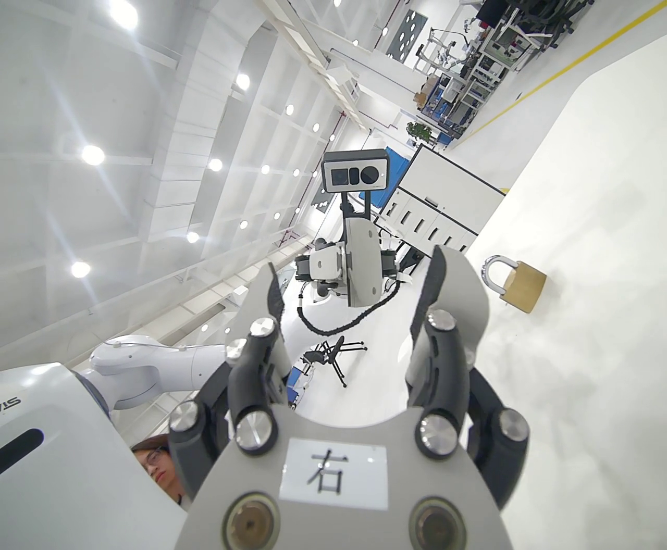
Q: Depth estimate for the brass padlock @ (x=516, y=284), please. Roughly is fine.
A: I'd estimate 28 cm.
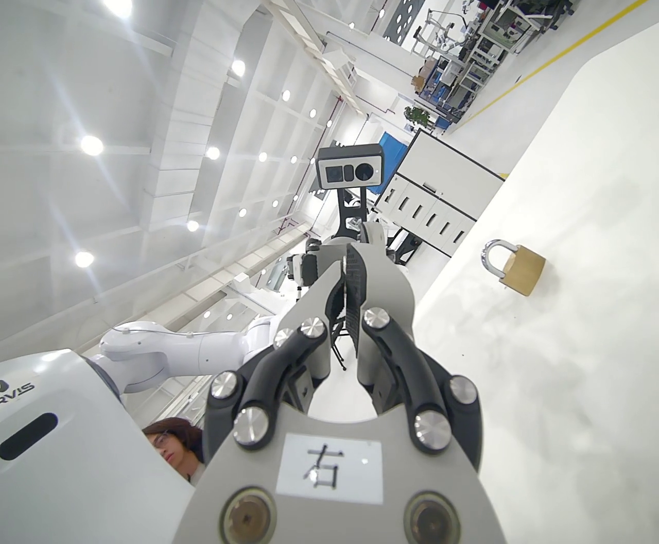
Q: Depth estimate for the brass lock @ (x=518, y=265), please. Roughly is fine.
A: I'd estimate 25 cm.
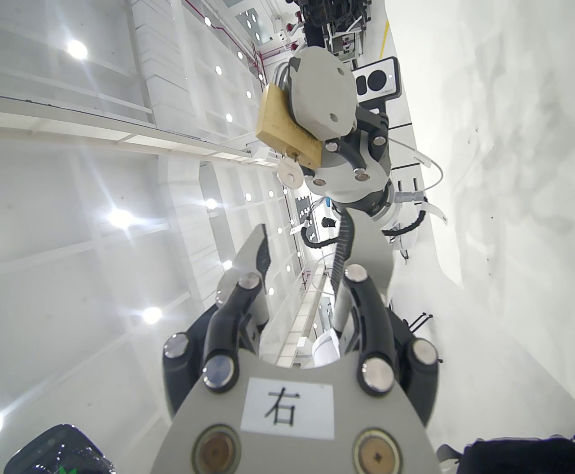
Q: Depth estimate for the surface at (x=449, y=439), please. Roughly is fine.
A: I'd estimate 188 cm.
